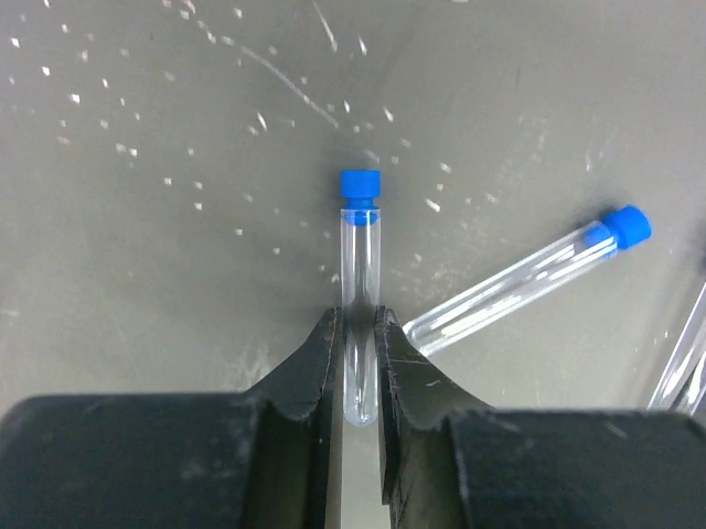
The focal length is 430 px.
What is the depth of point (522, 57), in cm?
13.7
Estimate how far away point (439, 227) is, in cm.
14.6
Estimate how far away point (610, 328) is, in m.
0.153
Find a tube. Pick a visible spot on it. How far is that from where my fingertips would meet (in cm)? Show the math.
Where the fingertips would meet: at (361, 320), depth ≈ 14.9 cm
Tube: at (594, 243), depth ≈ 14.3 cm
Forward = object depth - fingertip depth = 14.3 - 14.9 = -0.6 cm
Right of the fingertips ≈ 7.8 cm
Down from the fingertips ≈ -2.7 cm
Total distance = sqrt(forward^2 + right^2 + down^2) = sqrt((-0.6)^2 + 7.8^2 + (-2.7)^2) = 8.3 cm
